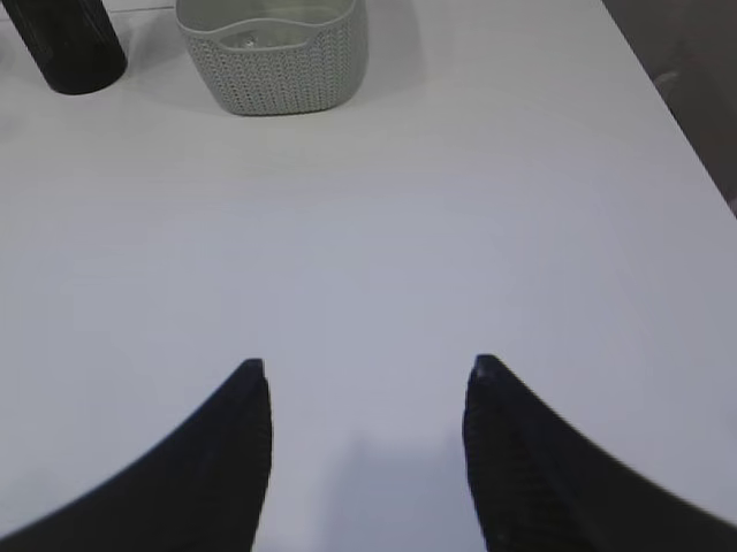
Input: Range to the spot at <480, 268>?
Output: 0.403 m
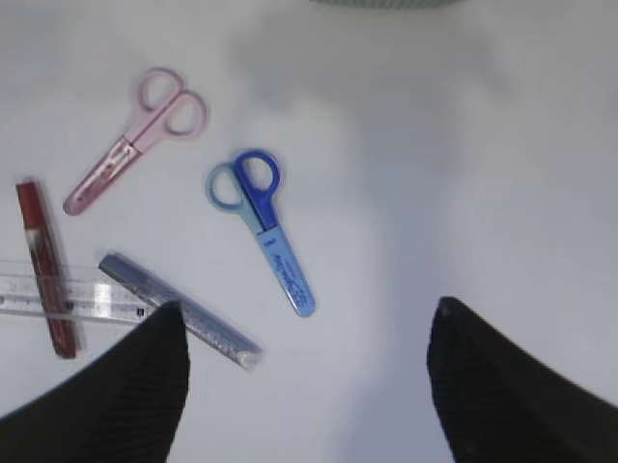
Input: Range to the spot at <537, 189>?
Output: 0.317 m
